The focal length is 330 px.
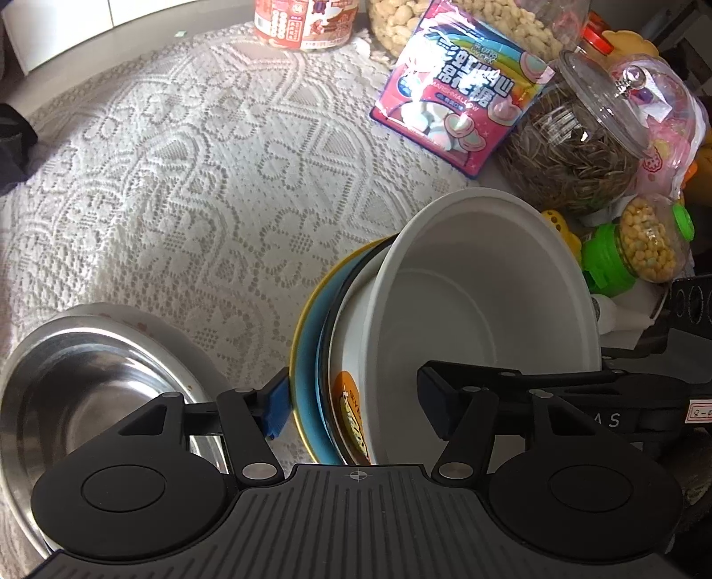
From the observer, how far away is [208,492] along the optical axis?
5.1 centimetres

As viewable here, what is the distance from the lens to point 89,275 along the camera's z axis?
18.7cm

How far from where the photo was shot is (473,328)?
0.578 feet

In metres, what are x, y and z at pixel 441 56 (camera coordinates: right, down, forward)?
(0.072, -0.203, 0.226)

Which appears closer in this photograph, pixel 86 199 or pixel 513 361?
pixel 513 361

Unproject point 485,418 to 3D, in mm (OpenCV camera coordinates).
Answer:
(35, 34, 80)

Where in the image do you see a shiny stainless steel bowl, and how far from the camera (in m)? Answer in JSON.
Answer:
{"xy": [103, 392], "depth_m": 0.163}

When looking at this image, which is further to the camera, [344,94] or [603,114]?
[344,94]

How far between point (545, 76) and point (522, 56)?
2.6cm

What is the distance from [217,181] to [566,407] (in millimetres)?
262

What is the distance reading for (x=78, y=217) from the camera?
196 mm

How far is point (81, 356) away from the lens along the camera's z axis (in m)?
0.143

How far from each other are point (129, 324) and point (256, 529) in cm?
14.0

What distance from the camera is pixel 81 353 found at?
0.466 ft

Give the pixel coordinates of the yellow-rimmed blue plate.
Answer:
(307, 356)

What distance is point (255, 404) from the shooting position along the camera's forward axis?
3.80 inches

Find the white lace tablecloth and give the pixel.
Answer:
[178,178]

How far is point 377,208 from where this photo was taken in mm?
261

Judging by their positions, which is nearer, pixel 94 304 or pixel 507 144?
pixel 94 304

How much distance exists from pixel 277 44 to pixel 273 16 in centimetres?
3.8

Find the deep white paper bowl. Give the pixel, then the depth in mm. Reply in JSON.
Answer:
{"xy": [485, 312], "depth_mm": 176}
